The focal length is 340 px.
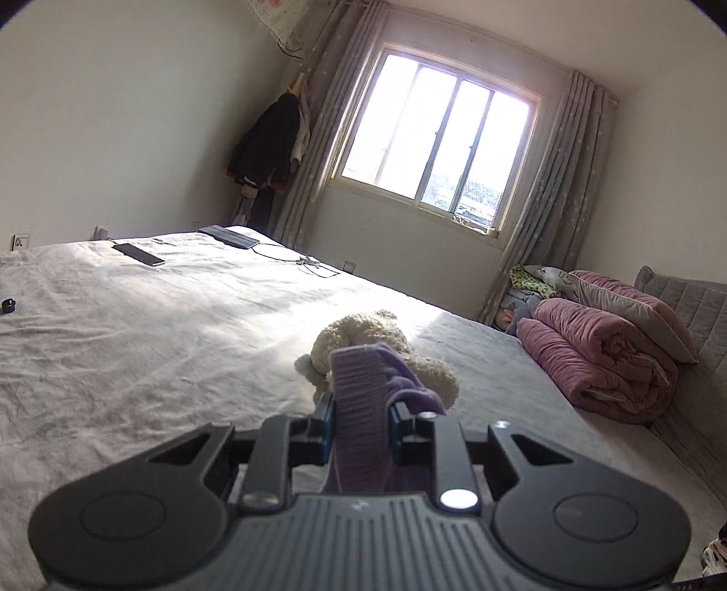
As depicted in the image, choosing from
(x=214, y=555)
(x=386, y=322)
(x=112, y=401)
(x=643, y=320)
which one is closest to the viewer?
(x=214, y=555)

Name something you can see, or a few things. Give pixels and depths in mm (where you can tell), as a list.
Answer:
- phone (139, 255): 806 mm
- folded pink quilt (605, 359): 878 mm
- tablet (230, 237): 1386 mm
- purple garment (359, 400)

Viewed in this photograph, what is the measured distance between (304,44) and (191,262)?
2.31 meters

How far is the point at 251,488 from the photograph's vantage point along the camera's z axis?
2.53 inches

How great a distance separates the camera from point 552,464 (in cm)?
7.3

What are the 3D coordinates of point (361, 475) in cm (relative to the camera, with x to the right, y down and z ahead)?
(0.1, 6.5, 13.2)

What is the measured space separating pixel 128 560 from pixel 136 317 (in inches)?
23.43

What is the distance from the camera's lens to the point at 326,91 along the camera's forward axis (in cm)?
217.6

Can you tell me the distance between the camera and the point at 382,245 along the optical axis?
8.231ft

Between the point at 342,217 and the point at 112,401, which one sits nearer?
the point at 112,401

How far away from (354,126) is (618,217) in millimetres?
2113

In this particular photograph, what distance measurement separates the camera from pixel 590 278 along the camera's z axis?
122.8 cm

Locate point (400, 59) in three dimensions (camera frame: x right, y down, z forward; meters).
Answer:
(0.350, -2.191, 2.230)

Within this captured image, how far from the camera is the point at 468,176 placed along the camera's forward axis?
244.6 cm

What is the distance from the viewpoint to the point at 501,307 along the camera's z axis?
2.20 metres

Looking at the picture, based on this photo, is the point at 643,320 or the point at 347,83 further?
the point at 347,83

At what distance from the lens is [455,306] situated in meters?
2.49

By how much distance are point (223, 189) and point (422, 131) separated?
1602 mm
